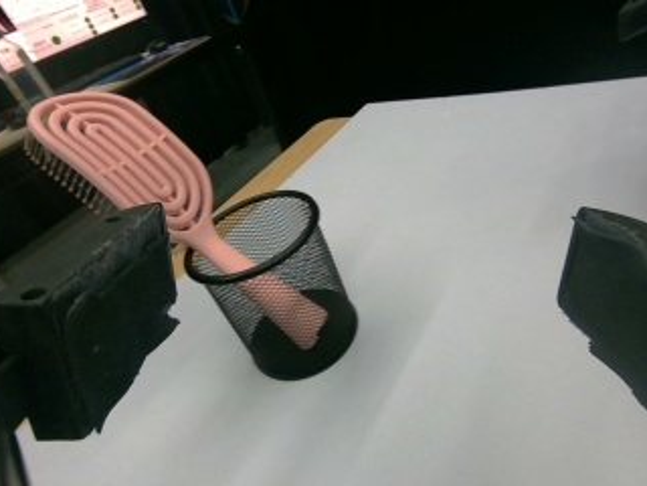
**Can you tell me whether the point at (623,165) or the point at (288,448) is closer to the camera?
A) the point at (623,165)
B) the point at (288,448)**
B)

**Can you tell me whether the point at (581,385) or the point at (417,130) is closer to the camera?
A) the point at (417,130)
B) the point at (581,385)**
B)

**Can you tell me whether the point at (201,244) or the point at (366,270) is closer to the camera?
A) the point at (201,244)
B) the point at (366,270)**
A)

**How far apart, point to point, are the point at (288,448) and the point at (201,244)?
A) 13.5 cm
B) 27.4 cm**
A)

